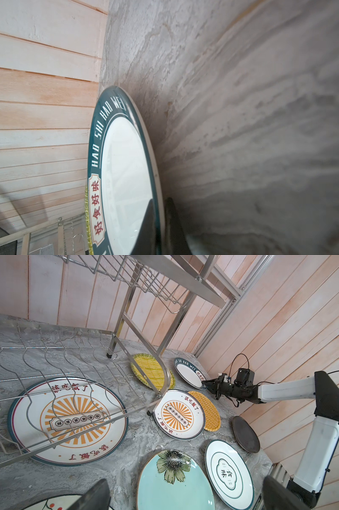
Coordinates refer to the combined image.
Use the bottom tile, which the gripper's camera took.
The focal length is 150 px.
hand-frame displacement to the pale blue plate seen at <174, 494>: Left by 25 millimetres / down by 256 millimetres / forward by 157 millimetres
